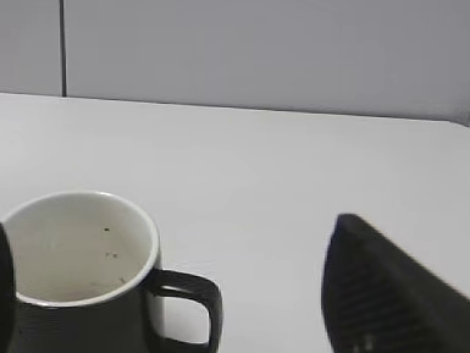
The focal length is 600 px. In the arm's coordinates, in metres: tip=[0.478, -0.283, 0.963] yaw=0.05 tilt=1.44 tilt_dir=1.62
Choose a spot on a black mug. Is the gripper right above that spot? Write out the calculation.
Black mug: pixel (84, 323)
Where the gripper would land: below the image
Offset right in the image ≈ -0.032 m
Offset up in the image ≈ 0.082 m
Image right, in the arm's axes = (cos(yaw), sin(yaw)) = (cos(0.05), sin(0.05)) = (0.999, 0.050)
Image up, in the arm's axes = (-sin(yaw), cos(yaw)) = (-0.050, 0.999)
Move = offset right * image right + offset up * image up = -0.032 * (0.999, 0.050) + 0.082 * (-0.050, 0.999) = (-0.036, 0.080) m
Target = tip + move = (0.478, -0.283) + (-0.036, 0.080) = (0.442, -0.203) m
Length of the move = sqrt((-0.036)^2 + 0.080^2) = 0.088 m
Lined up (within 0.02 m)? 0.088 >= 0.02, so no
